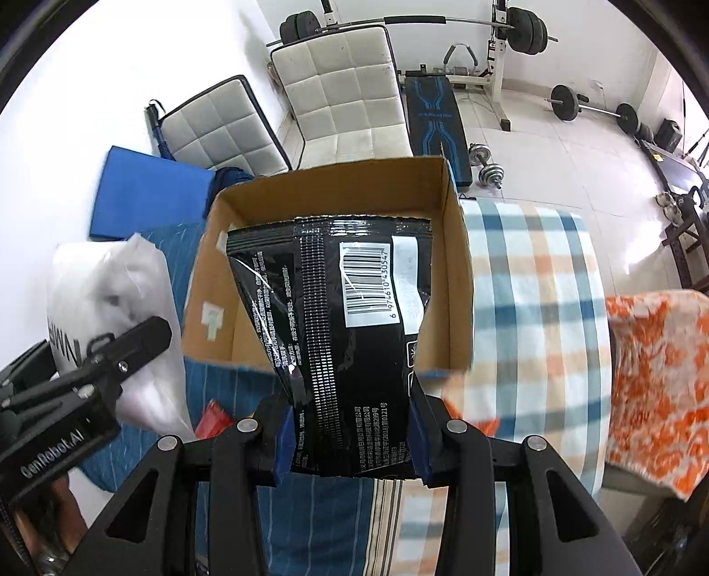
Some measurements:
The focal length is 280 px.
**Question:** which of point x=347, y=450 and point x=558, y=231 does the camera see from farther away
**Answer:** point x=558, y=231

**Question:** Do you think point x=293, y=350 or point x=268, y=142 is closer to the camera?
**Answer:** point x=293, y=350

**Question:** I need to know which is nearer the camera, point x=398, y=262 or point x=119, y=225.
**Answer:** point x=398, y=262

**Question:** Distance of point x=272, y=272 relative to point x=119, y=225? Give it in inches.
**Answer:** 26.3

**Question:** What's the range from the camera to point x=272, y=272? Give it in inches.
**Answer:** 3.4

